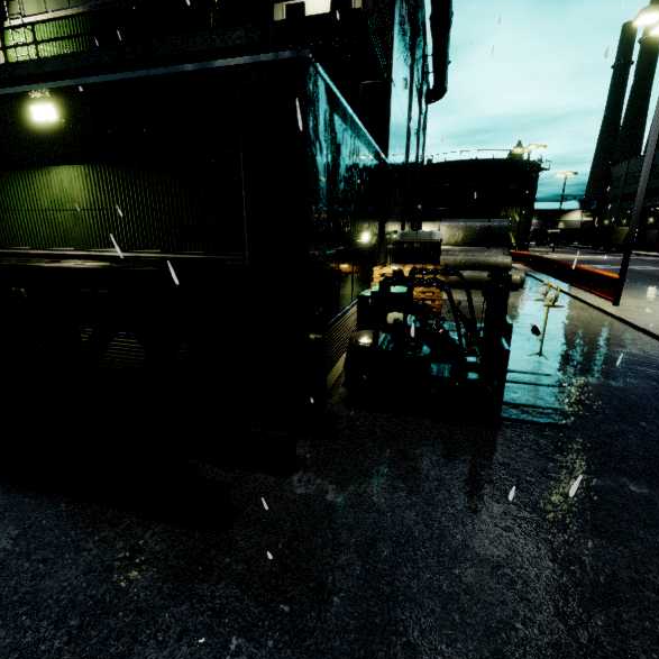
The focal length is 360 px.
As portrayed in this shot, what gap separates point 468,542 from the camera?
3.57 m

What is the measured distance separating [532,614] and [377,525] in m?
1.46

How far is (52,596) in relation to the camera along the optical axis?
3.05 metres

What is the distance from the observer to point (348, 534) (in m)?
3.66

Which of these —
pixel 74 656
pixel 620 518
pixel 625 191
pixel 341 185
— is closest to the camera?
pixel 74 656

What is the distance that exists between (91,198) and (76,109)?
4.39 feet

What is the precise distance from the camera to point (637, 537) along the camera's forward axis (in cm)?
363

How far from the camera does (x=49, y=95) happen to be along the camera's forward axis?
5899mm

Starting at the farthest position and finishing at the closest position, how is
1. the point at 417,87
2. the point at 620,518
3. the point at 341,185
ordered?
the point at 417,87 > the point at 341,185 > the point at 620,518

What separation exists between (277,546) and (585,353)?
9.19m

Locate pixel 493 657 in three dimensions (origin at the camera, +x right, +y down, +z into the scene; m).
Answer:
(1.20, 2.40, 2.60)

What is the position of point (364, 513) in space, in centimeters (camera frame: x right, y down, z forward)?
(39, 203, 394)

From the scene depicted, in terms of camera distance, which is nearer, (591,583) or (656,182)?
(591,583)

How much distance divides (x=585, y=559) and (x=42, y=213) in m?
9.32

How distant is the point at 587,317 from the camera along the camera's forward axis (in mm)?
13029

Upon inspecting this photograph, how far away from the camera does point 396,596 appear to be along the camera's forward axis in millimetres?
3039

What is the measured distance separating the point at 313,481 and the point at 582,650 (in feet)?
9.19

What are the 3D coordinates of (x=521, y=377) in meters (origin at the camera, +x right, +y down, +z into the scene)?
(4.10, 1.03, 7.61)

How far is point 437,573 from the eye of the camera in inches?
128

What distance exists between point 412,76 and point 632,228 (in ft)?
40.1

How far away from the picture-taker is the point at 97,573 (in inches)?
128

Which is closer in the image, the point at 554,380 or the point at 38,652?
the point at 38,652

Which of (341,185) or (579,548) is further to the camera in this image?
(341,185)
